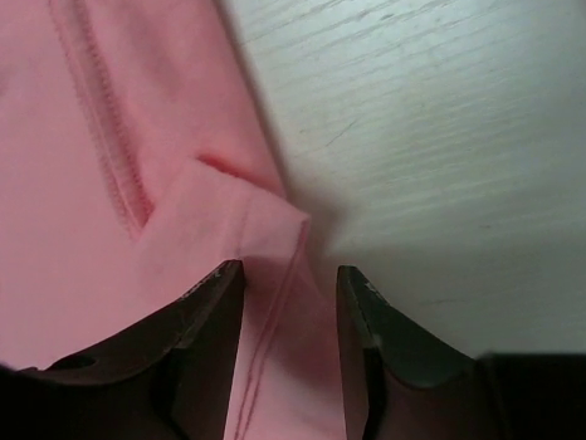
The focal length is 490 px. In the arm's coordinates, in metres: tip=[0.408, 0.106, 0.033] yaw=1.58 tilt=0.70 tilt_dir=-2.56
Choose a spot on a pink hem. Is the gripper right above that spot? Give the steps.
Pink hem: pixel (272, 331)
Spot straight below the gripper: (303, 267)
Gap right in the image ≈ -0.011 m
Gap up in the image ≈ -0.025 m
Image right, in the arm's axes = (cos(yaw), sin(yaw)) = (cos(1.58), sin(1.58)) = (-0.009, 1.000)
Image up, in the arm's axes = (-sin(yaw), cos(yaw)) = (-1.000, -0.009)
Move = gap right · image right + gap up · image up = -0.011 · (-0.009, 1.000) + (-0.025) · (-1.000, -0.009) = (0.025, -0.011) m
Goal = tip + move = (0.408, 0.106) + (0.025, -0.011) = (0.433, 0.095) m
Distance to move = √(0.025² + (-0.011)²) = 0.027 m
Lined up (within 0.02 m)? 0.027 ≥ 0.02, so no
